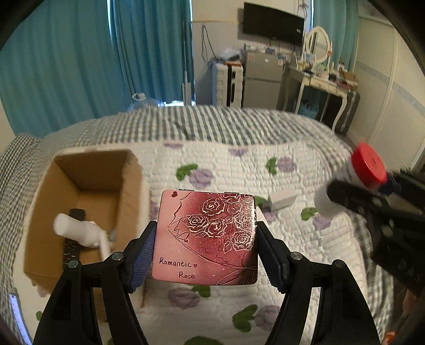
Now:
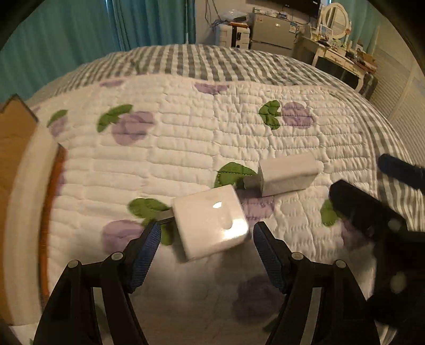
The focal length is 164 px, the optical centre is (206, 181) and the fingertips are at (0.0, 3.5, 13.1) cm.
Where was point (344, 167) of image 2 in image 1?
[313, 190]
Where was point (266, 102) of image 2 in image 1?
[268, 159]
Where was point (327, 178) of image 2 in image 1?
[304, 197]
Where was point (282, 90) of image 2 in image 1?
[277, 149]
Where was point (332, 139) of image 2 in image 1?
[306, 176]
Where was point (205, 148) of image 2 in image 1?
[241, 189]
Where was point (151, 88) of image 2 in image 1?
[204, 153]
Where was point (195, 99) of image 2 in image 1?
[231, 160]
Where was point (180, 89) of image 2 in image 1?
[221, 153]
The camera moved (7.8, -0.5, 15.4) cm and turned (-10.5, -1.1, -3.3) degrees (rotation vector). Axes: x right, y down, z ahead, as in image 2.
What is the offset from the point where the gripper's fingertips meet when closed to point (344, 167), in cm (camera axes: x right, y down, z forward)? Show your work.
Match in image 1: (313, 190)
Lens distortion: too large to triangulate
Depth ≈ 13.6 cm
Right of the camera ≈ 15.8 cm
Down from the camera ≈ -1.6 cm
From the fingertips = (right, down, depth) - fingertips = (15.8, -1.6, 13.6) - (0.0, 3.5, 13.1) = (15.8, -5.1, 0.5) cm
If I closed now, would that point be between the fingertips? no
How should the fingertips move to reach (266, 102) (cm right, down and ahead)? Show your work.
Match in image 1: (268, 159)
Lens distortion: too large to triangulate
Depth ≈ 18.1 cm
Right of the camera ≈ 7.7 cm
Down from the camera ≈ -10.1 cm
From the fingertips = (right, down, depth) - fingertips = (7.7, -10.1, 18.1) - (0.0, 3.5, 13.1) = (7.7, -13.6, 5.0) cm
If I closed now, would that point be between the fingertips? no
